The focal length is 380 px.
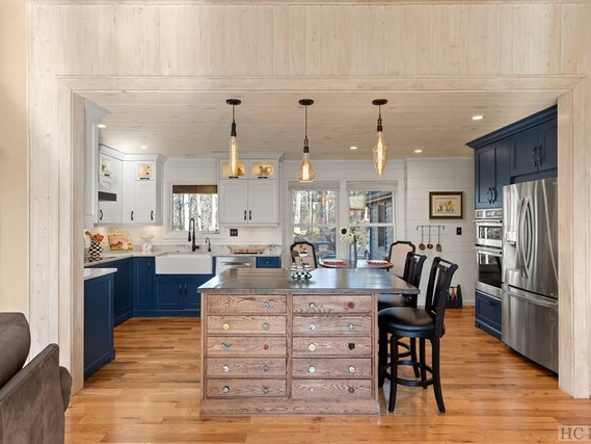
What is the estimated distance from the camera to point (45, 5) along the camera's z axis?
113 inches

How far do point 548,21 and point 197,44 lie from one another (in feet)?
8.63

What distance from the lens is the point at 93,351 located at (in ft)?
10.9

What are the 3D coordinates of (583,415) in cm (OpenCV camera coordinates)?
(194, 130, 260)

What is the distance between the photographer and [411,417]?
102 inches

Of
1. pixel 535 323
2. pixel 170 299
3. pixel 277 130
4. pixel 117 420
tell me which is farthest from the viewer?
pixel 170 299

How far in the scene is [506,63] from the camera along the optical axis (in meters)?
2.88

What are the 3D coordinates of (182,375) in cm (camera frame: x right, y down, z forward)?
(-97, 132, 329)

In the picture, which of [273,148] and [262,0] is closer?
[262,0]

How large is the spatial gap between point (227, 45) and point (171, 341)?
313 centimetres

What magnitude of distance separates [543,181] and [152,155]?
16.7 feet

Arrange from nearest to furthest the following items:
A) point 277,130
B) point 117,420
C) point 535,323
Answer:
1. point 117,420
2. point 535,323
3. point 277,130

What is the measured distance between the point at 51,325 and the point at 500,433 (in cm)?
318

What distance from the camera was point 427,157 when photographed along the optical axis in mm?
6252

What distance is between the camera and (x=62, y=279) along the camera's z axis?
289 cm

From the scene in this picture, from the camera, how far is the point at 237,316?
8.46ft

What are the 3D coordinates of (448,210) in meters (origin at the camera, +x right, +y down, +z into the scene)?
(2.52, -0.19, 6.37)

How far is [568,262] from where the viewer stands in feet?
9.63

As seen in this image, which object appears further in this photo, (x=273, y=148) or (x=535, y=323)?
(x=273, y=148)

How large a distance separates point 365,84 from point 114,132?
10.3 feet

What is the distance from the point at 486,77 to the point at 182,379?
3.39 meters

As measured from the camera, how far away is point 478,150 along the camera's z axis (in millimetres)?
4897
